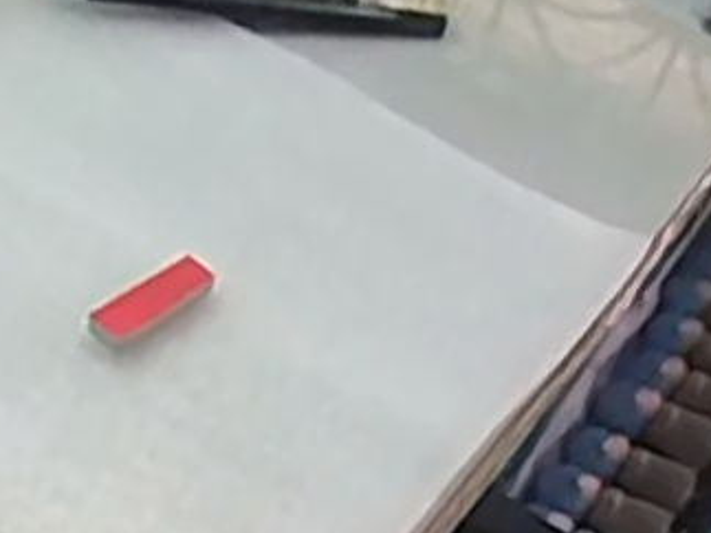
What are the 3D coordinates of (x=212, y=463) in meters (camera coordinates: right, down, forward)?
(-0.036, 0.049, 0.386)

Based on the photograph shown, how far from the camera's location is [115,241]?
0.432 meters

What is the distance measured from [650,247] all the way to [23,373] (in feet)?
0.643

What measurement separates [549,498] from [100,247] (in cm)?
32.2

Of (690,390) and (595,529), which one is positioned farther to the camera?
(690,390)

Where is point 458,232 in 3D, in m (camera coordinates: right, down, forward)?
(0.029, -0.010, 0.462)

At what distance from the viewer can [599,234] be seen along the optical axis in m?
0.476

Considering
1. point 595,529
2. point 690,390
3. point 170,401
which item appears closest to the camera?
point 170,401

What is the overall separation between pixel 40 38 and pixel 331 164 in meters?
0.102

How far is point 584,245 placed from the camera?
0.472 metres

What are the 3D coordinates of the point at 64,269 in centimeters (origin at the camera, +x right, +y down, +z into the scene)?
(-7.9, 0.1, 41.8)

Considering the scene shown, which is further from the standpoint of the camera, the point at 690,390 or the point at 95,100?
the point at 690,390

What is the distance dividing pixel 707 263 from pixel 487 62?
0.324 m

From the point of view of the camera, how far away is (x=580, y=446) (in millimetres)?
715

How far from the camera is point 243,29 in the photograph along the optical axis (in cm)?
50.9

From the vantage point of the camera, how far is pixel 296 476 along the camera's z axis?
1.273 feet

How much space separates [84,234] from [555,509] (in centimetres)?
32.5

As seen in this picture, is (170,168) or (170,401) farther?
(170,168)

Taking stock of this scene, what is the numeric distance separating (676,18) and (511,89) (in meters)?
0.072

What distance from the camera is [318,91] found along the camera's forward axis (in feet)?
1.615

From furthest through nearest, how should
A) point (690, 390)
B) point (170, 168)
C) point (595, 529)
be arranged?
point (690, 390)
point (595, 529)
point (170, 168)

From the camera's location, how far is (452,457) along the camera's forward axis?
0.402m

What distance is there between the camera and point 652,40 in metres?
0.562
